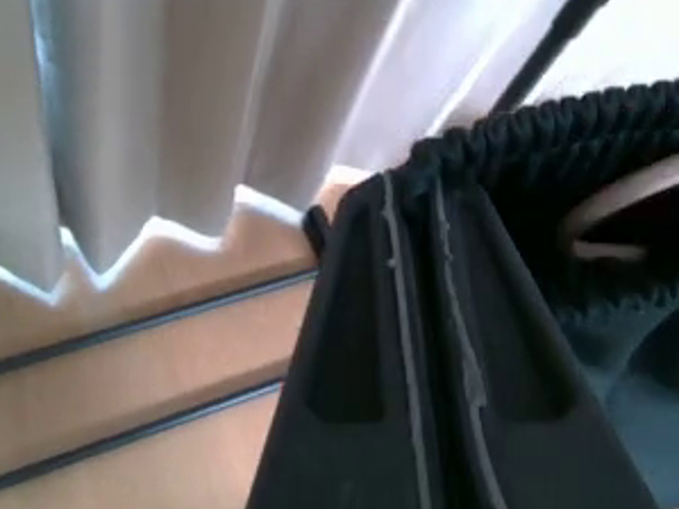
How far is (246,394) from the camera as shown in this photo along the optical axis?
1.206 m

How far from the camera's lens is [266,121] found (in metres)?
1.163

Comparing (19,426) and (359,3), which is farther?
(19,426)

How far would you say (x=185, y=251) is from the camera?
1.295 metres

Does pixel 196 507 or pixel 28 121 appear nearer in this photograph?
pixel 28 121

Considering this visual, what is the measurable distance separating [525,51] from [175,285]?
0.700 metres

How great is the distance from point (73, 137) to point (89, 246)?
28.8cm

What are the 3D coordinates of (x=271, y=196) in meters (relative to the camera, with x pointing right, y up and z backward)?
(-0.123, 0.107, -1.343)

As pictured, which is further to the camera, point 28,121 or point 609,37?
point 609,37

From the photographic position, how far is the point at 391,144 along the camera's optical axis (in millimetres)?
1317

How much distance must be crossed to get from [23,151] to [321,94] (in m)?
0.413

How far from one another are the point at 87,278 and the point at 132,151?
324 mm

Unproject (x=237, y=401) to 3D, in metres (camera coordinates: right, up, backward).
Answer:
(-0.163, -0.232, -1.198)

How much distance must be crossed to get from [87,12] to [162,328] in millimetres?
629

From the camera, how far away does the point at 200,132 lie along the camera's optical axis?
3.356 feet

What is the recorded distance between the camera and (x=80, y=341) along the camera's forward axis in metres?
1.176

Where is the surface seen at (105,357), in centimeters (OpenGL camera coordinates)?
(-36.8, -16.1, -118.2)

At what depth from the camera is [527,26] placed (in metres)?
1.140

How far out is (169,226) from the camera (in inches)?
50.60

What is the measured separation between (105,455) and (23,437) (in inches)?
4.70

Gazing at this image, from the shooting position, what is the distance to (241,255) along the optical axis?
1322 mm
